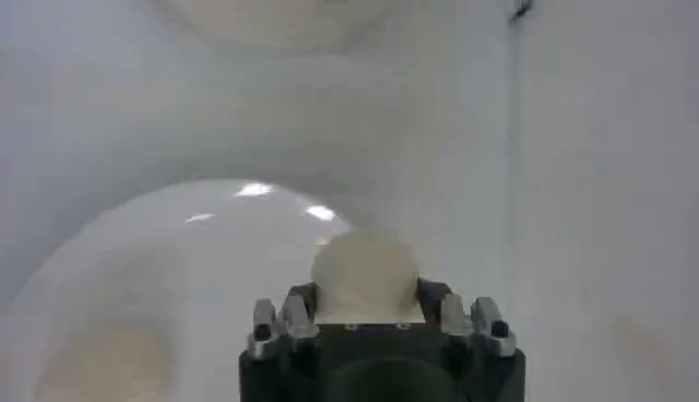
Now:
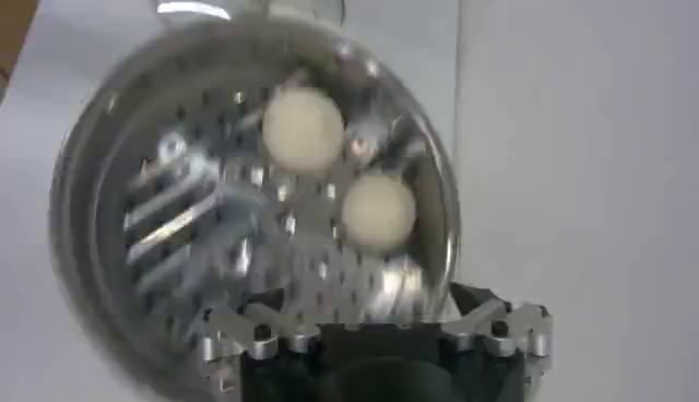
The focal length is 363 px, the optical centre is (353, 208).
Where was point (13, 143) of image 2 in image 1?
out of view
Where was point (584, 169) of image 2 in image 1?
out of view
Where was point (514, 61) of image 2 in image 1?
out of view
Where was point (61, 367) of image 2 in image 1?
[30, 21]
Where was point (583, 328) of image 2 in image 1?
out of view
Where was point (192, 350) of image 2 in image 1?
out of view
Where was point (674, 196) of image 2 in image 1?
out of view
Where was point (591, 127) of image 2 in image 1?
out of view
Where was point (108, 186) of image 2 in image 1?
out of view
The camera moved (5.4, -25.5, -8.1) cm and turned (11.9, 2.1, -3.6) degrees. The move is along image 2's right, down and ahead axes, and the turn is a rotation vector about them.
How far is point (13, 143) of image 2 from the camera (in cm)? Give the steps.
In image 1: out of view, so can't triangulate
Estimated depth ≈ 38.6 cm
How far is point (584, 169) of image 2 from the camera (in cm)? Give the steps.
In image 1: out of view, so can't triangulate
Estimated depth ≈ 45.9 cm
